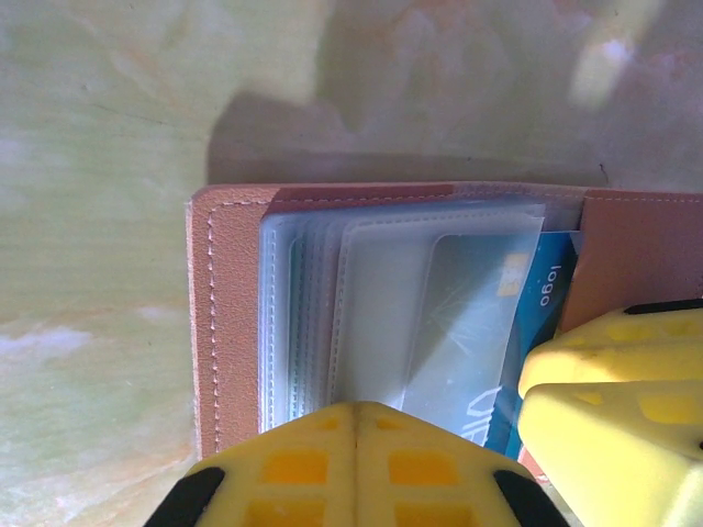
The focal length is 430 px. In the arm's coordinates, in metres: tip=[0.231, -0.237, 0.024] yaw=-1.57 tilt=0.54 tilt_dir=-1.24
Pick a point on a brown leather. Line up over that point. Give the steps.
Brown leather: at (225, 213)
Where the gripper would land: (356, 398)
Offset right in the picture ≈ -0.023 m
Offset up in the picture ≈ 0.042 m
Picture right, in the arm's axes = (cos(yaw), sin(yaw)) = (cos(-1.57), sin(-1.57)) = (0.001, -1.000)
Picture up, in the arm's axes = (-sin(yaw), cos(yaw)) = (1.000, 0.001)
Move = offset right · picture right + offset up · picture up = -0.023 · (0.001, -1.000) + 0.042 · (1.000, 0.001) = (0.042, 0.023) m
New position = tip + move = (0.231, -0.237) + (0.042, 0.023) = (0.273, -0.214) m
Length of the move = √(0.042² + 0.023²) = 0.048 m
Lined up before moving (within 0.02 m)? 0.048 ≥ 0.02, so no
